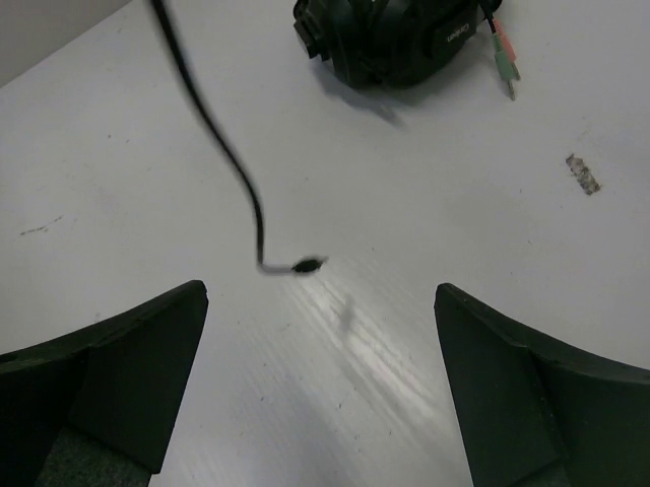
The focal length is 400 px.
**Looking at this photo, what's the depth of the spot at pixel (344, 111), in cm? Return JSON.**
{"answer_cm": 31.8}

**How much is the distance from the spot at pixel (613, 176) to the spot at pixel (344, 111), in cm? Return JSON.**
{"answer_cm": 19.1}

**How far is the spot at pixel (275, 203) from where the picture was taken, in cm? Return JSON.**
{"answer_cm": 29.0}

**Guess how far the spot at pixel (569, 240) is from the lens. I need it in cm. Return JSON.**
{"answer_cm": 22.6}

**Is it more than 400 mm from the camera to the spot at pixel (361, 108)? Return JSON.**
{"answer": false}

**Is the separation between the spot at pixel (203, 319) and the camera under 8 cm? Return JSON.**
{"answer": false}

